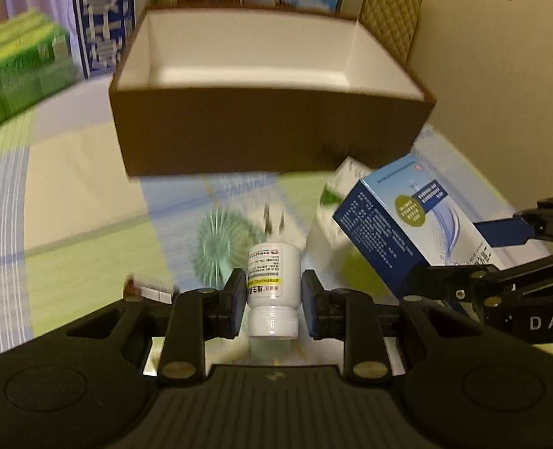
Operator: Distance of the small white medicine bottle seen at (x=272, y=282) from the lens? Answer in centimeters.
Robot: 14.4 cm
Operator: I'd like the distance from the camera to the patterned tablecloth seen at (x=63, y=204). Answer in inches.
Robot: 12.0 in
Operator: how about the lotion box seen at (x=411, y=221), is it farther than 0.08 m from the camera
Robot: yes
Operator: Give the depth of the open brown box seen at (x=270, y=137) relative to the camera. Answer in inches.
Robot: 12.8 in
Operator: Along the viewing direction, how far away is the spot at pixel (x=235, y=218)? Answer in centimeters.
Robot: 26.7 cm
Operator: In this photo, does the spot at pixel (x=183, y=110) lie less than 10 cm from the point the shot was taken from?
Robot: no
